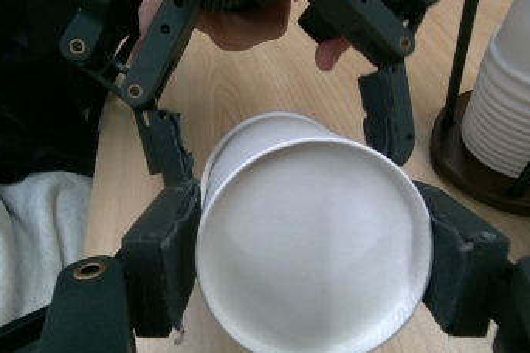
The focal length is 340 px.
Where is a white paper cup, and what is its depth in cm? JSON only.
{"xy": [313, 245], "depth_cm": 7.7}
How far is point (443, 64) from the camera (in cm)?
28.7
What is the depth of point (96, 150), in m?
0.33
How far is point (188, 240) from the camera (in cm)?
8.0
